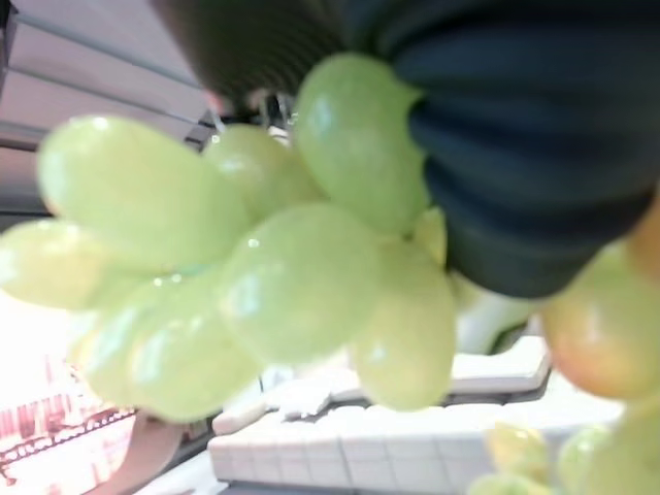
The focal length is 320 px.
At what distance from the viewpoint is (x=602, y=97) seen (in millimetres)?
34

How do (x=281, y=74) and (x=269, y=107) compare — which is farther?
(x=269, y=107)

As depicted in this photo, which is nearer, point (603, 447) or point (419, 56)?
point (419, 56)

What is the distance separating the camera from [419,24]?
0.040 meters

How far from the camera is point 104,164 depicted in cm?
4.8

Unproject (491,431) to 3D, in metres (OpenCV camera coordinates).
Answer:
(0.062, 0.066, 0.129)

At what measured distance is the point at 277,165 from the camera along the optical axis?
6.2 centimetres

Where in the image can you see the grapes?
(300, 279)

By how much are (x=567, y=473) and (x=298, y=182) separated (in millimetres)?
82

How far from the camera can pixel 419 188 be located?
5.3 centimetres

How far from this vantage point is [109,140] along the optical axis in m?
0.049

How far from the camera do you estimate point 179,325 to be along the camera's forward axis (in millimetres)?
52

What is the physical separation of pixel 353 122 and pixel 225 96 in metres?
0.031

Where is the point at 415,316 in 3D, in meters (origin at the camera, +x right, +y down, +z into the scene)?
(0.013, 0.008, 0.053)

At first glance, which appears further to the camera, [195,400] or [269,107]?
[269,107]

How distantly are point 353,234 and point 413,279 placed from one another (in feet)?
0.043

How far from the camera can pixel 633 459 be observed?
63 mm

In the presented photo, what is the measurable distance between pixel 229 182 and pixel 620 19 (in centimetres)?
5.6
